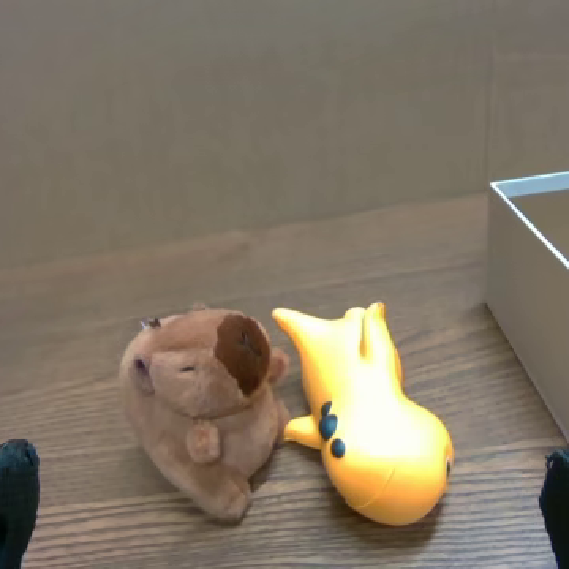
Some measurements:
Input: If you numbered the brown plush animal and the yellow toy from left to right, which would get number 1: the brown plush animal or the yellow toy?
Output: the brown plush animal
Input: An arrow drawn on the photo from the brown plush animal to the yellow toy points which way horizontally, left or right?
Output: right
